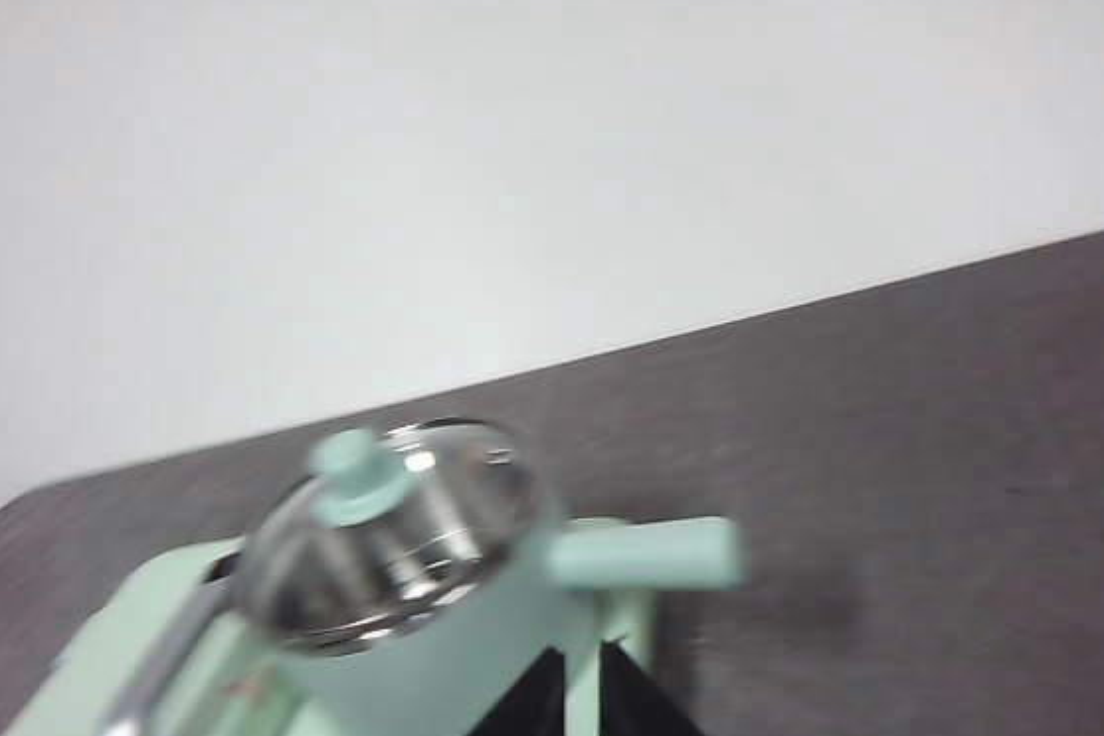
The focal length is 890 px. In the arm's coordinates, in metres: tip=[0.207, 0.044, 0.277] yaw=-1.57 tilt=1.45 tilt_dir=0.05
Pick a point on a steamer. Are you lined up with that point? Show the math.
Steamer: pixel (424, 644)
Going straight down, the gripper lands: below the image
Offset right in the image ≈ -0.119 m
Offset up in the image ≈ 0.193 m
Image right, in the arm's axes = (cos(yaw), sin(yaw)) = (cos(-1.57), sin(-1.57)) = (0.001, -1.000)
Image up, in the arm's axes = (-sin(yaw), cos(yaw)) = (1.000, 0.001)
Move = offset right * image right + offset up * image up = -0.119 * (0.001, -1.000) + 0.193 * (1.000, 0.001) = (0.193, 0.119) m
Goal = tip + move = (0.207, 0.044) + (0.193, 0.119) = (0.400, 0.163) m
Distance to move = sqrt(0.193^2 + 0.119^2) = 0.227 m
Lined up (within 0.02 m)? 0.227 >= 0.02, so no
